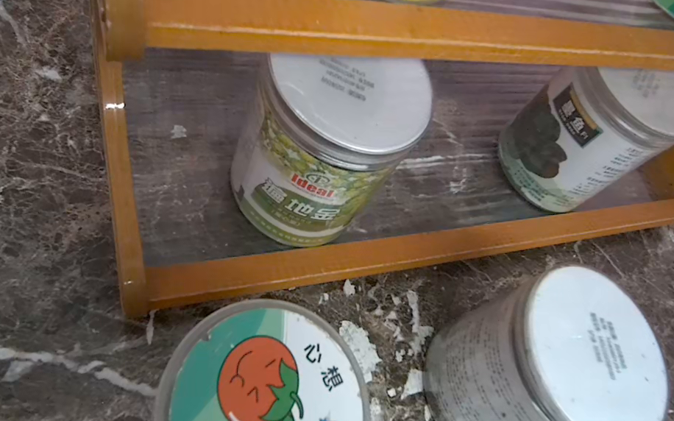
**Identify whichever of pixel (445, 29) and pixel (71, 49) lies farther from the camera. Return JSON.**
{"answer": "pixel (71, 49)"}

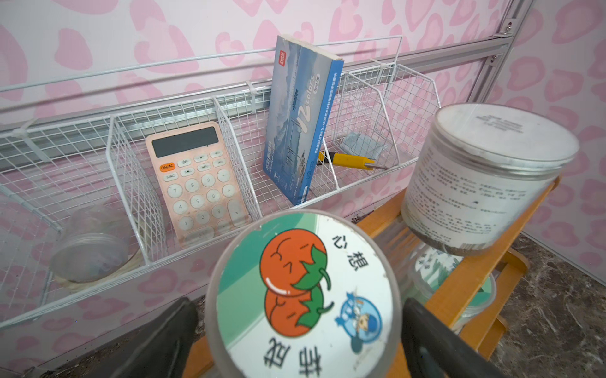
**Identify whichever of pixel (513, 191) and pixel (166, 360) lies farther from the camera. Return JSON.**
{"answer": "pixel (513, 191)"}

